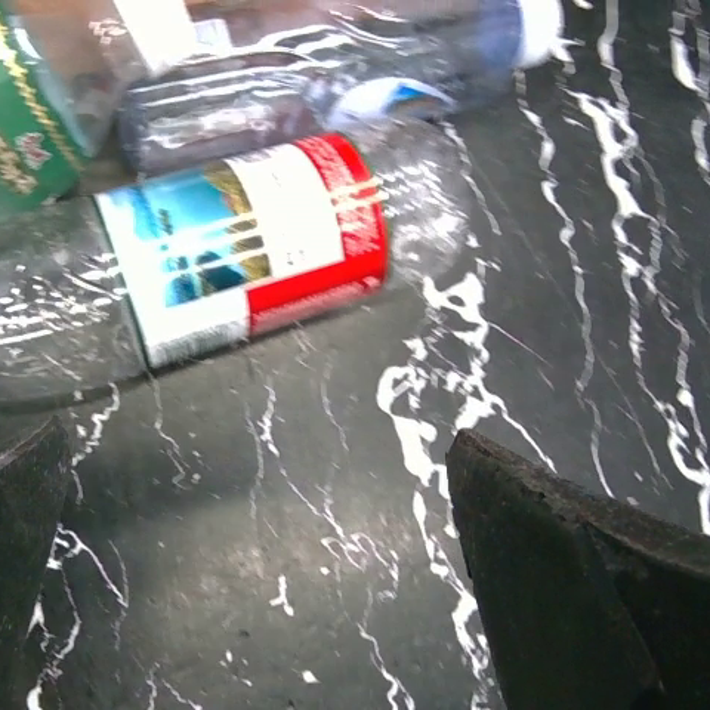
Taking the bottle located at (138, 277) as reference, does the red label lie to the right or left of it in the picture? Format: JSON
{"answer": "right"}
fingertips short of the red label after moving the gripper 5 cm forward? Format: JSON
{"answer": true}
